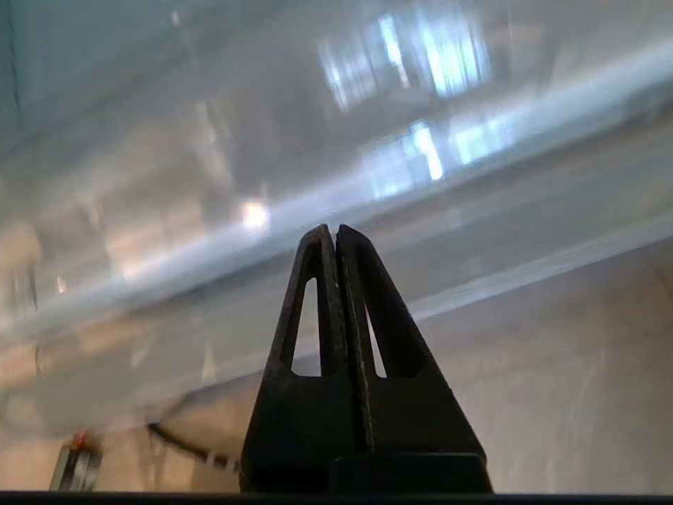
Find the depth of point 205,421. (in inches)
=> 41.2 inches.
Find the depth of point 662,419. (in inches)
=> 30.9 inches.
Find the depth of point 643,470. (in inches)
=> 30.8 inches.
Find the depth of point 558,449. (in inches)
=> 32.5 inches.
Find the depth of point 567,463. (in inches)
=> 32.3 inches.
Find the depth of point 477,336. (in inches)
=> 34.8 inches.
